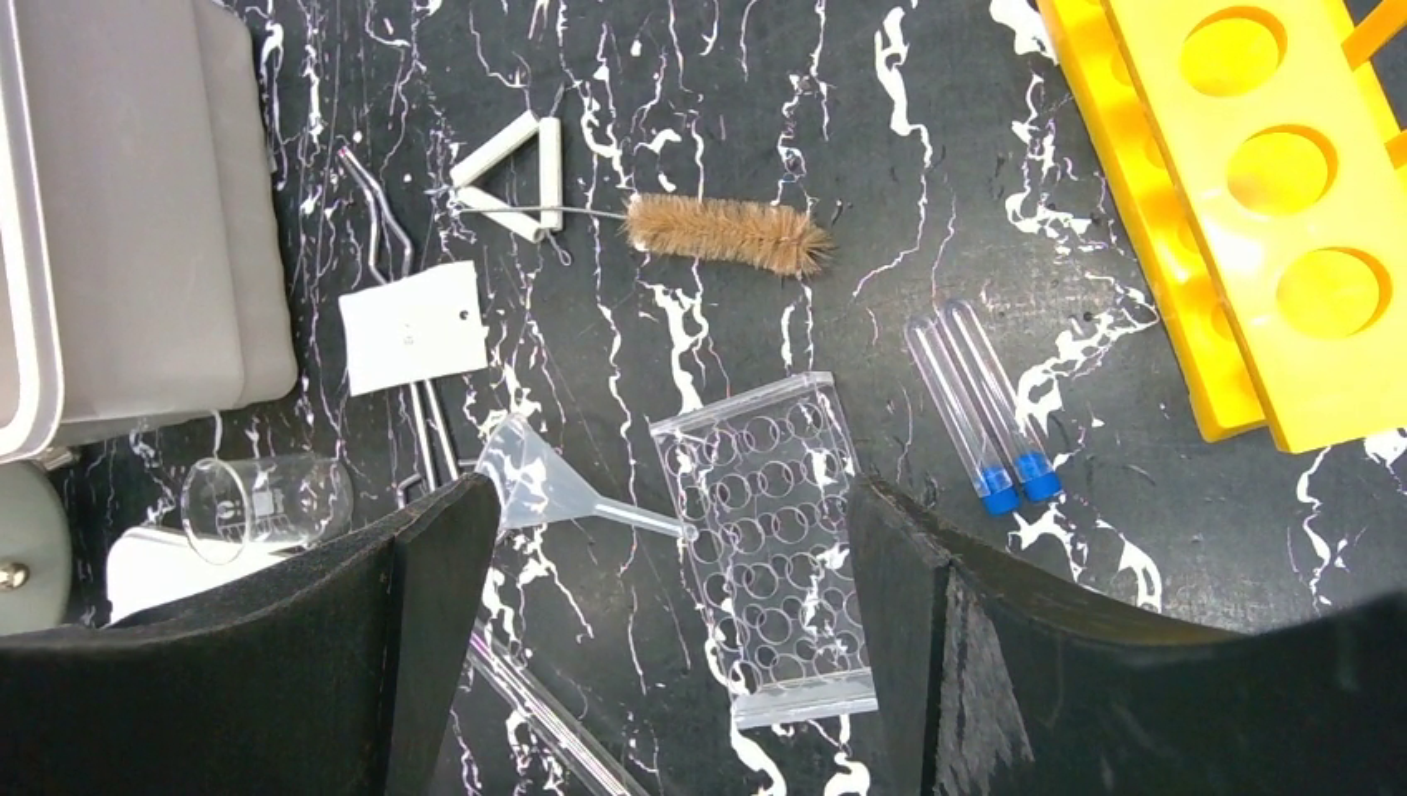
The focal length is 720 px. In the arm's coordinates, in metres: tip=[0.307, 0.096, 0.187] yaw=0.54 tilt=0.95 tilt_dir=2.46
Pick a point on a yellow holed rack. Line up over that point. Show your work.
Yellow holed rack: at (1223, 133)
Going straight down, the gripper lands at: (860, 443)
Error right in the image: about 0.112 m
Error up in the image: about 0.083 m
Image right, in the arm's axes = (cos(yaw), sin(yaw)) = (cos(0.54), sin(0.54)) = (0.858, 0.514)
Image up, in the arm's axes = (-sin(yaw), cos(yaw)) = (-0.514, 0.858)
Move = error right * image right + error up * image up = 0.112 * (0.858, 0.514) + 0.083 * (-0.514, 0.858) = (0.053, 0.129) m
Goal = tip + move = (0.307, 0.096) + (0.053, 0.129) = (0.360, 0.225) m
Length of the move = sqrt(0.053^2 + 0.129^2) = 0.139 m
Lined up before moving (within 0.02 m)? 0.139 >= 0.02, so no
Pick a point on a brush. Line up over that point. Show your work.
Brush: at (764, 236)
Going straight down, the gripper lands at: (860, 443)
Error right in the image: about -0.035 m
Error up in the image: about 0.087 m
Image right, in the arm's axes = (cos(yaw), sin(yaw)) = (cos(0.54), sin(0.54)) = (0.858, 0.514)
Image up, in the arm's axes = (-sin(yaw), cos(yaw)) = (-0.514, 0.858)
Move = error right * image right + error up * image up = -0.035 * (0.858, 0.514) + 0.087 * (-0.514, 0.858) = (-0.075, 0.057) m
Goal = tip + move = (0.307, 0.096) + (-0.075, 0.057) = (0.232, 0.153) m
Length of the move = sqrt((-0.075)^2 + 0.057^2) = 0.094 m
Lined up before moving (within 0.02 m)? 0.094 >= 0.02, so no
